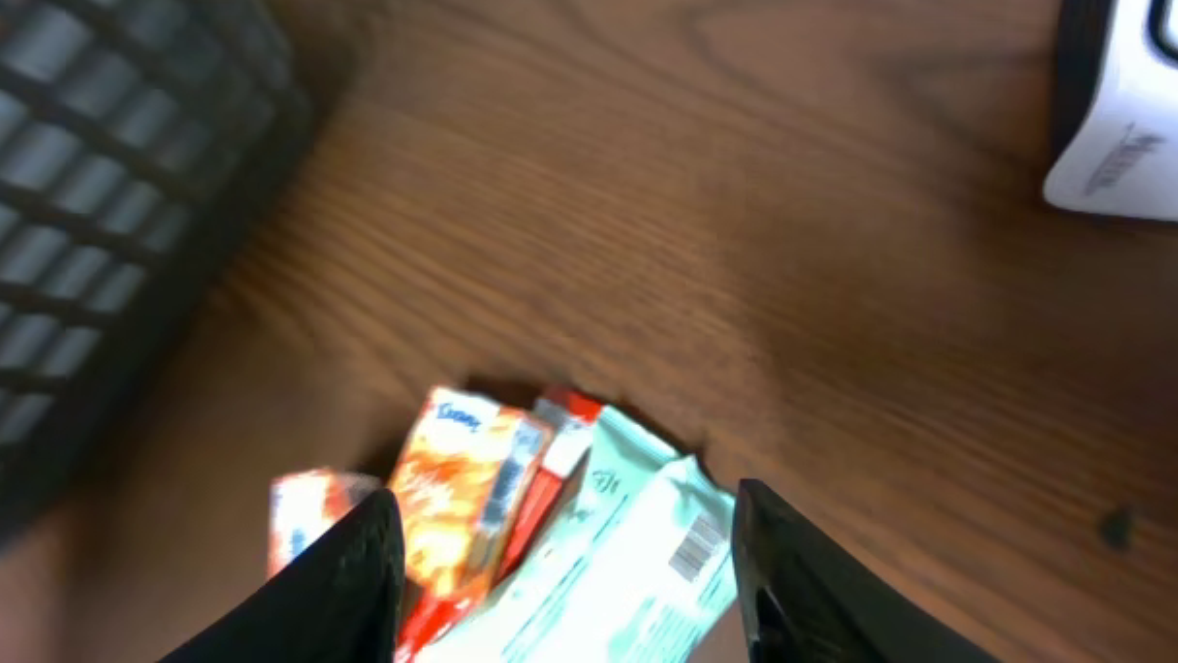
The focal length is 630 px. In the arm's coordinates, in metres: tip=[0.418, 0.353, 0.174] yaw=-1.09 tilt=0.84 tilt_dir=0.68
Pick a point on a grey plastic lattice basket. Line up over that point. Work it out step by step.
Grey plastic lattice basket: at (124, 109)
Spot straight below the gripper: (650, 557)
Gap right in the picture ~ -0.200 m
Gap up in the picture ~ 0.172 m
Picture right, in the arm's axes = (cos(yaw), sin(yaw)) = (cos(-1.09), sin(-1.09)) = (0.462, -0.887)
Picture up, in the arm's axes = (-sin(yaw), cos(yaw)) = (0.887, 0.462)
Move = gap right * picture right + gap up * picture up = -0.200 * (0.462, -0.887) + 0.172 * (0.887, 0.462) = (0.060, 0.257) m
Target = tip + move = (0.418, 0.353) + (0.060, 0.257) = (0.478, 0.610) m
Distance to move = sqrt(0.060**2 + 0.257**2) = 0.264 m
Lined up already (within 0.02 m)? 0.264 >= 0.02, so no
